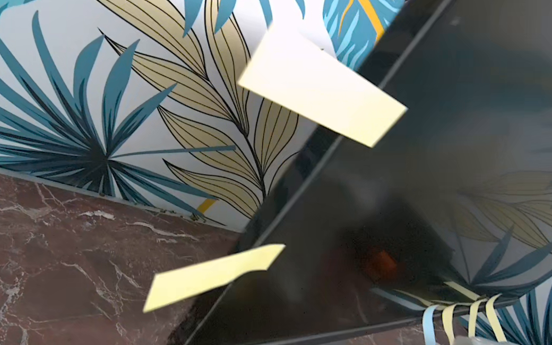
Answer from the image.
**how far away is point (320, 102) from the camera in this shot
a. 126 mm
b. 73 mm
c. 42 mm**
a

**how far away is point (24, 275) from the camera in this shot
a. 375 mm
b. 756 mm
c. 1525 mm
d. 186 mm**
a

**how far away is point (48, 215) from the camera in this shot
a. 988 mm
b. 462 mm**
b

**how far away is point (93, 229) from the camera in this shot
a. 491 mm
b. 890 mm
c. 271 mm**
a

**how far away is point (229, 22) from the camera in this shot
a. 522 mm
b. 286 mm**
a

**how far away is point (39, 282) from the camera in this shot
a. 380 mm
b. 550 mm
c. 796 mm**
a

